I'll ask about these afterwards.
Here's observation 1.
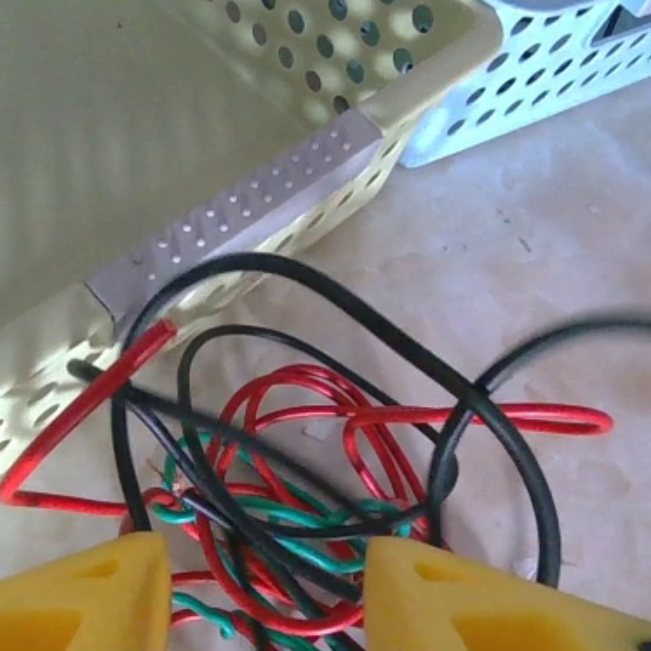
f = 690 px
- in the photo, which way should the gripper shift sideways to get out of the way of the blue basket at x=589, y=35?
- Left
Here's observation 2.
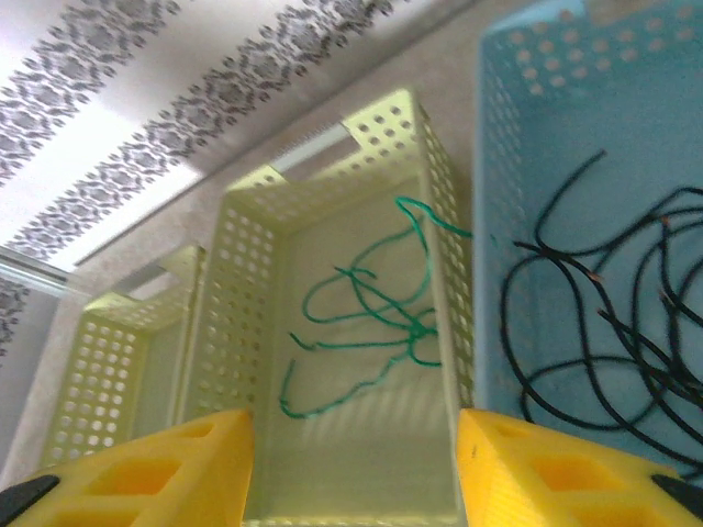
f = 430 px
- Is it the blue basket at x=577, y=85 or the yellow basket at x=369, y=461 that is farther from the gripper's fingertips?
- The blue basket
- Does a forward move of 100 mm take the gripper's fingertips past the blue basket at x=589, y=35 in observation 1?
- No
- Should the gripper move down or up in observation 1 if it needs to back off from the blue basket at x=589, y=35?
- Down
